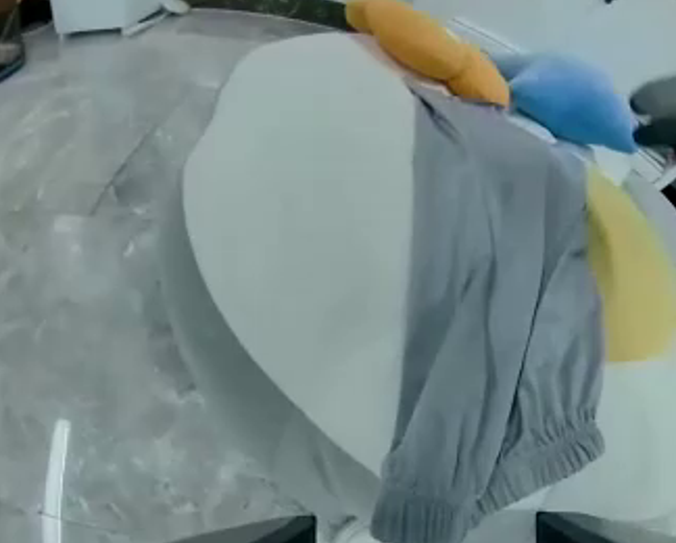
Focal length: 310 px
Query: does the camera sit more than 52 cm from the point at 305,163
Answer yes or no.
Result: No.
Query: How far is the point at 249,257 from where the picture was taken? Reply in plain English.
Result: 20.2 cm or so.
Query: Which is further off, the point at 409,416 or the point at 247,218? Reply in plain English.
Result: I'd go with the point at 247,218.
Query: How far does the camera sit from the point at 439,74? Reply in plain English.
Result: Depth: 43.0 cm.
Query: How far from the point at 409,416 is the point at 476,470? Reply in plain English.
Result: About 5.8 cm.
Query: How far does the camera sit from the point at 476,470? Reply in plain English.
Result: Roughly 15.5 cm from the viewpoint.
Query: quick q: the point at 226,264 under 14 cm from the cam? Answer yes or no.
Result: No.
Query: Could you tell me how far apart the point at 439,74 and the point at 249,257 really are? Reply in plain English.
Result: Roughly 40.5 cm in a straight line.
